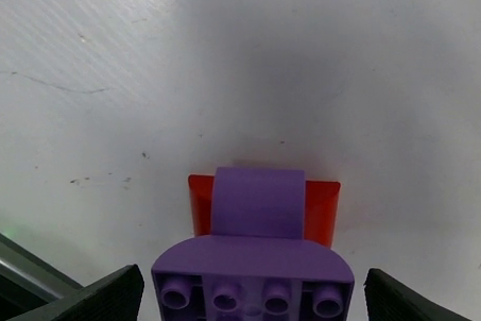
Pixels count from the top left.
Would the red brick located at <324, 205> be cut away before the middle if you cropped the photo bit by bit from its left side?
Answer: No
Want the red brick located at <324, 205> farther from the image centre? Push it from which side, right or left?
Answer: Left
